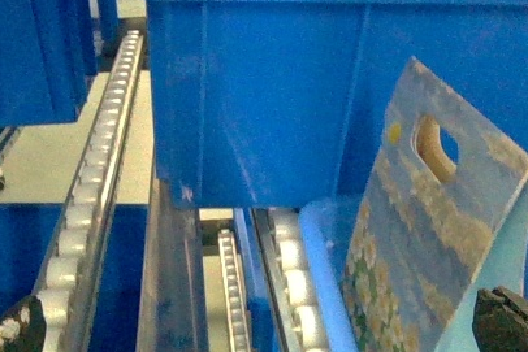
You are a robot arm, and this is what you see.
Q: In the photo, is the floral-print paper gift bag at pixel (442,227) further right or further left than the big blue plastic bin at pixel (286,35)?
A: right
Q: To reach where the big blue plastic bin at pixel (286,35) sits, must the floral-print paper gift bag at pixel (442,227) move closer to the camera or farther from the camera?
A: farther
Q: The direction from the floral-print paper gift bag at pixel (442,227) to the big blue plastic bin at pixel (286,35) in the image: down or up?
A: up
